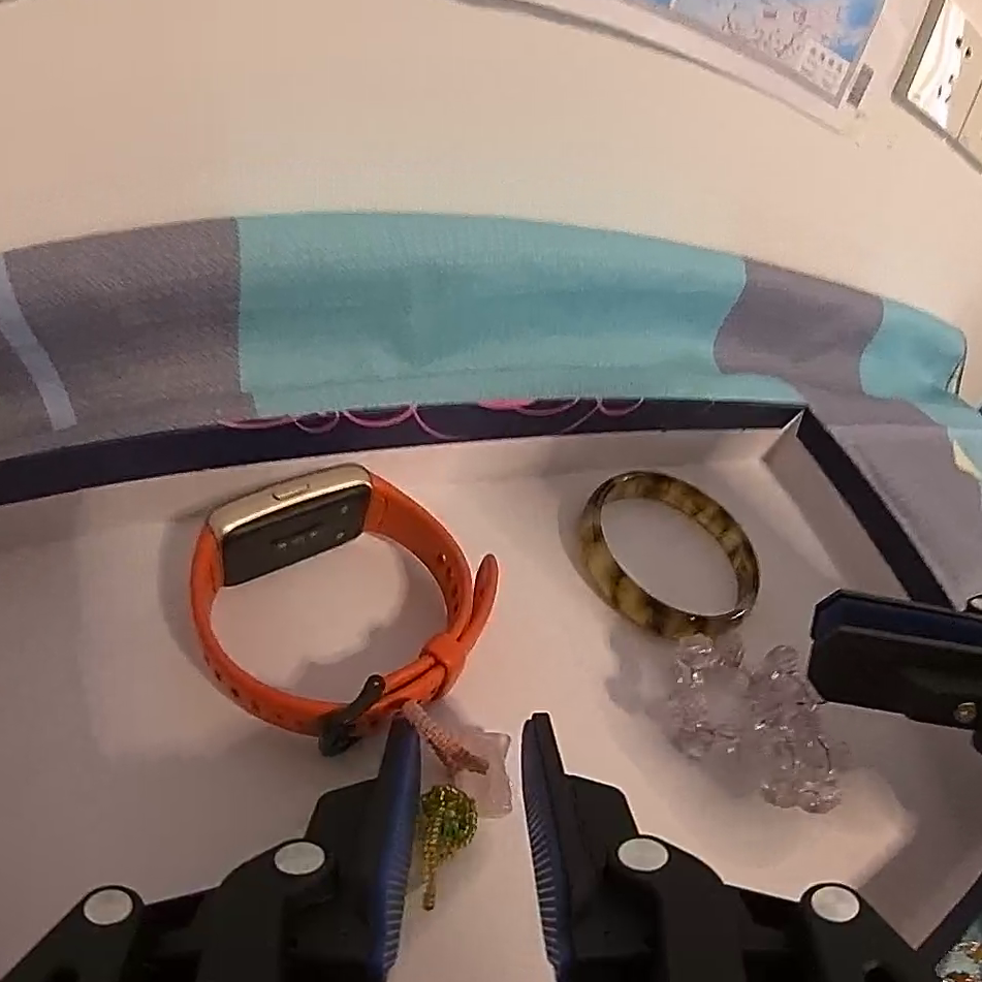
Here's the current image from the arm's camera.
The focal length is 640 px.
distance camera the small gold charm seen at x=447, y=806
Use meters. Approximately 0.127 m
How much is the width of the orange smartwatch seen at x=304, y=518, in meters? Approximately 0.066 m
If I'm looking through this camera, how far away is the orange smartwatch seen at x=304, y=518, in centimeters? Approximately 14.6 cm
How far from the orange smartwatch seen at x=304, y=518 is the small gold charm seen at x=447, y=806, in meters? Approximately 0.073 m
